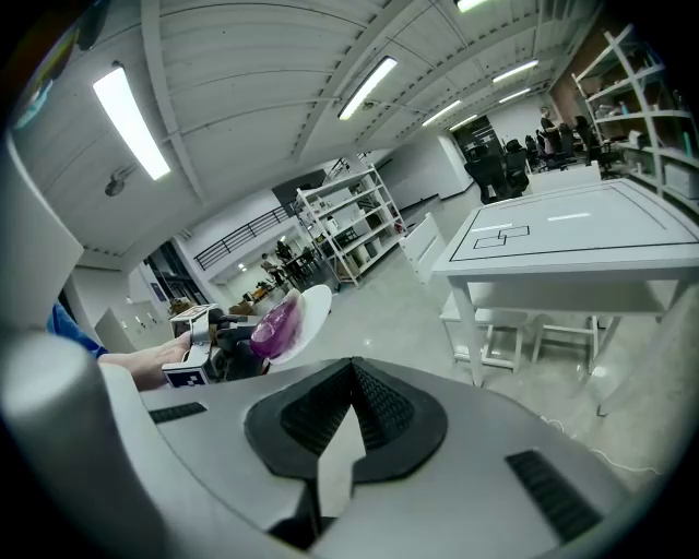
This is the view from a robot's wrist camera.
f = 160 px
**Question:** Tell me the distance from the camera to the spot at pixel (222, 280).
1: 39.5 ft
2: 21.3 ft
3: 136.7 ft
4: 73.5 ft
**Answer:** 2: 21.3 ft

**Question:** Is the spot at pixel (239, 177) out past 20 ft from the camera?
1: Yes
2: No
**Answer:** 2: No

**Question:** Taking depth into account, what's the distance between the spot at pixel (222, 280) and the spot at pixel (363, 134)?
1: 17.8 ft
2: 26.2 ft
**Answer:** 2: 26.2 ft

**Question:** The spot at pixel (429, 301) and the spot at pixel (363, 134): which is further from the camera?
1: the spot at pixel (429, 301)
2: the spot at pixel (363, 134)
**Answer:** 2: the spot at pixel (363, 134)

**Question:** distance from camera to the spot at pixel (469, 341)?
1: 1.9 ft
2: 3.8 ft
**Answer:** 1: 1.9 ft

**Question:** For the spot at pixel (402, 142) and the spot at pixel (252, 143), whose distance to the camera is larger?
1: the spot at pixel (402, 142)
2: the spot at pixel (252, 143)
**Answer:** 1: the spot at pixel (402, 142)

**Question:** Could you work out the distance between the spot at pixel (429, 301) and the spot at pixel (469, 341)?
1: 3.5 ft
2: 9.3 ft
3: 15.2 ft
4: 5.7 ft
**Answer:** 1: 3.5 ft

